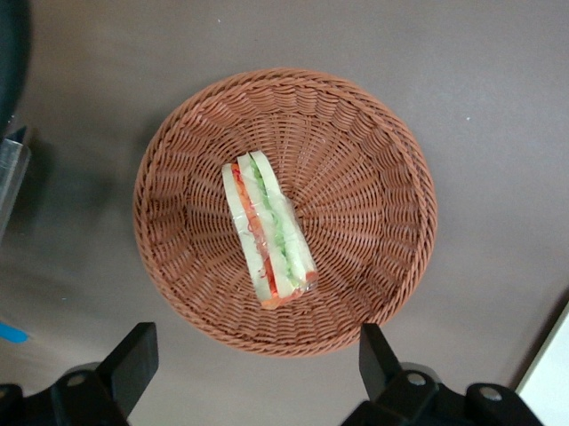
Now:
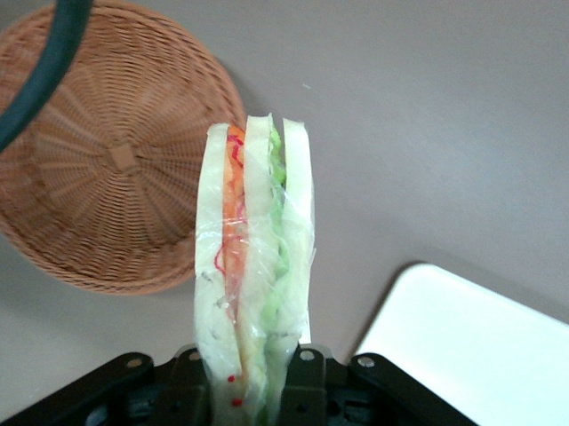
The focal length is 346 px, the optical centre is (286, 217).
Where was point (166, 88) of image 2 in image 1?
[325, 144]
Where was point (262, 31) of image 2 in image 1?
[419, 67]
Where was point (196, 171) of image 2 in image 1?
[360, 223]
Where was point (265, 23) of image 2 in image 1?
[422, 59]
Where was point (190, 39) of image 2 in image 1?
[369, 98]
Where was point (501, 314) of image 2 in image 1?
out of view
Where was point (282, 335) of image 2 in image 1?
moved
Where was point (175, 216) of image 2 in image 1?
[338, 270]
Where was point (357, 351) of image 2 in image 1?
[525, 374]
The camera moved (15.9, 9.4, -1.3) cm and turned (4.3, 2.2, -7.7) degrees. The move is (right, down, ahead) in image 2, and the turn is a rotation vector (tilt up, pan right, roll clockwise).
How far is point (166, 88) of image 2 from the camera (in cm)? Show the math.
In image 1: (325, 144)
Lens distortion: small
Corrected for the turn = (325, 144) rotated by (-4.3, -2.2, 7.7) degrees = (319, 176)
Shift in x = 319 − 166 = 153 px
Pixels from centre = 319 − 286 = 33 px
Depth = (focal length × move right − pixels from centre × move ahead) / shift = (346 × 15.9 − 33 × (-1.3)) / 153 = (5501.4 − (-42.9)) / 153 = 5544.3 / 153 = 36.2 cm
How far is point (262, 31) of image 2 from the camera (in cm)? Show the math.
In image 1: (419, 67)
Lens distortion: small
Corrected for the turn = (419, 67) rotated by (-4.3, -2.2, 7.7) degrees = (417, 116)
Shift in x = 417 − 262 = 155 px
Pixels from centre = 417 − 286 = 131 px
Depth = (focal length × move right − pixels from centre × move ahead) / shift = (346 × 15.9 − 131 × (-1.3)) / 155 = (5501.4 − (-170.3)) / 155 = 5671.7 / 155 = 36.6 cm
